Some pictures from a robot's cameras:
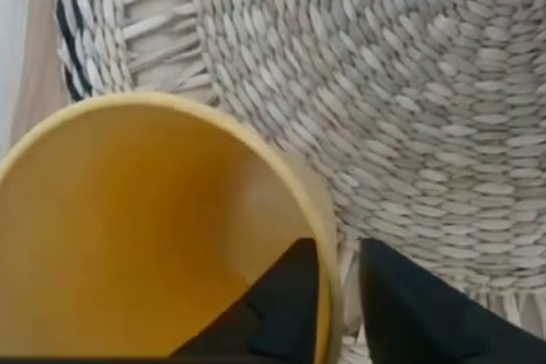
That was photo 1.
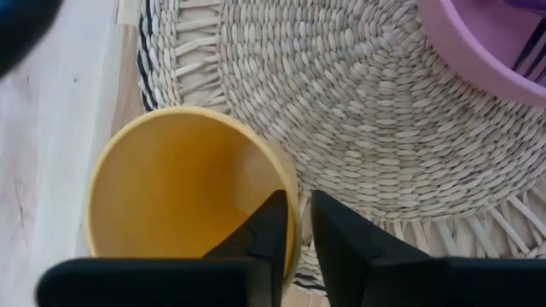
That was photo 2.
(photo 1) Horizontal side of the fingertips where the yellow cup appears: left
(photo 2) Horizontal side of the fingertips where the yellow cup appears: left
